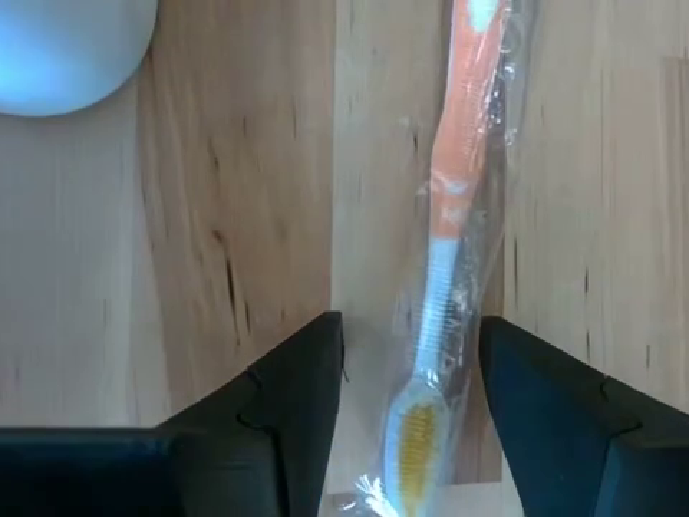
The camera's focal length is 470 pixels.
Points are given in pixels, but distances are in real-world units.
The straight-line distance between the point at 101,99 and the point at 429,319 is 9 cm.
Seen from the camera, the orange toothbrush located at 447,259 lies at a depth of 11 cm.
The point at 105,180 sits 10 cm from the camera.
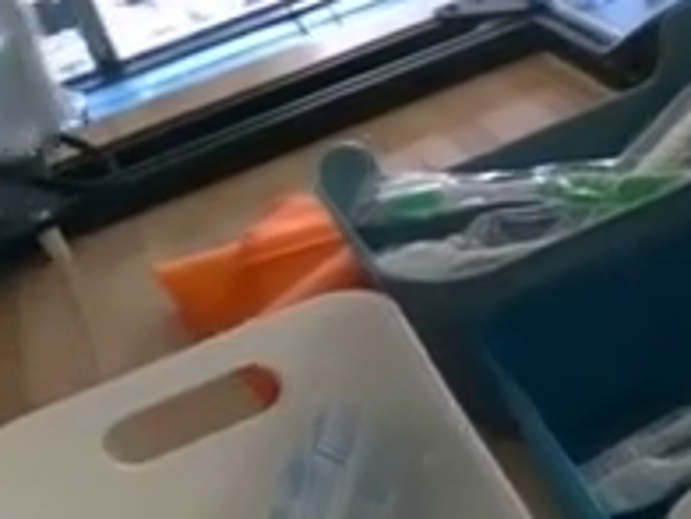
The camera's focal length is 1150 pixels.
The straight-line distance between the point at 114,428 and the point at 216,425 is 3 cm.
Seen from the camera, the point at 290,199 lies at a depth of 59 cm.
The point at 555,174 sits 44 cm from the camera.
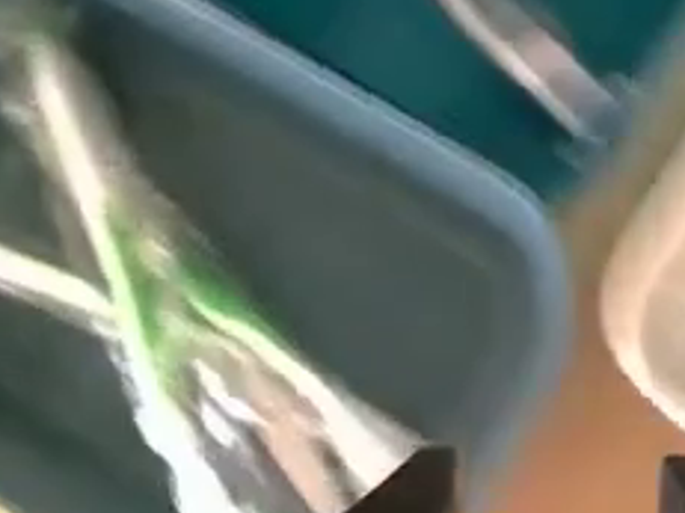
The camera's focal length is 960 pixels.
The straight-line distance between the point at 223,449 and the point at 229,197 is 9 cm.
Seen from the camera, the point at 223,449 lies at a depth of 25 cm.
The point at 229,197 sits 30 cm from the camera.
